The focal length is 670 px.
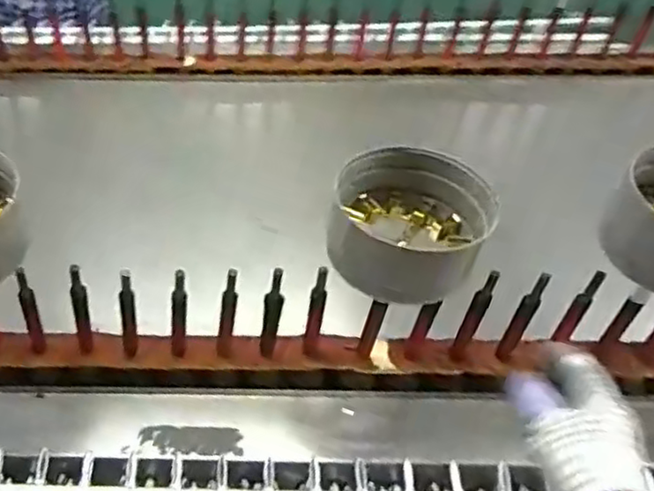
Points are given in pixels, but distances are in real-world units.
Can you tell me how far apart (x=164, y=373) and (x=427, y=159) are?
361 mm

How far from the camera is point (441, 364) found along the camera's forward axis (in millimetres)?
766

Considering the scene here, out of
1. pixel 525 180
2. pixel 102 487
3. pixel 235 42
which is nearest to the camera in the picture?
pixel 102 487

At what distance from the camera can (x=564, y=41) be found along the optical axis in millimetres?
1304

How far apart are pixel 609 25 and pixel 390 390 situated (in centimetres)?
86.3

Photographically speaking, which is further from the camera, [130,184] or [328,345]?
[130,184]

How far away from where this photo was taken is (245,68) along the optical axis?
1.22 m

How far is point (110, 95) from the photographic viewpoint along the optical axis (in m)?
1.21

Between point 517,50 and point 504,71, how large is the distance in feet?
0.17

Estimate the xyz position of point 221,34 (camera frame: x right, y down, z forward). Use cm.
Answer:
(-19.2, -36.3, 119.5)

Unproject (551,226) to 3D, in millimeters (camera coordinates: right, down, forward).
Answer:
(412, -29, 1399)

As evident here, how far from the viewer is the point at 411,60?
125.9 cm

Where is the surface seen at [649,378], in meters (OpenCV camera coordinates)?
(0.350, 0.154, 0.820)

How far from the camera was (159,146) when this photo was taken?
1242mm

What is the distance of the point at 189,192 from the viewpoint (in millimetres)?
1265

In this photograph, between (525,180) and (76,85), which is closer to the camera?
(76,85)

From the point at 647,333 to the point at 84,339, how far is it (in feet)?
1.98

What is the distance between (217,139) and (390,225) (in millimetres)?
655

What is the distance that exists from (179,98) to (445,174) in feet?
2.33

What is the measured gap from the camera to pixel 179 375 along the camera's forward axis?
740 millimetres

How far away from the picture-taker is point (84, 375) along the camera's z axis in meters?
0.71

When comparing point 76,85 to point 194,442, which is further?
point 76,85

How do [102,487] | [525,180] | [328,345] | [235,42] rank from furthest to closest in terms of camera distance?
[525,180], [235,42], [328,345], [102,487]
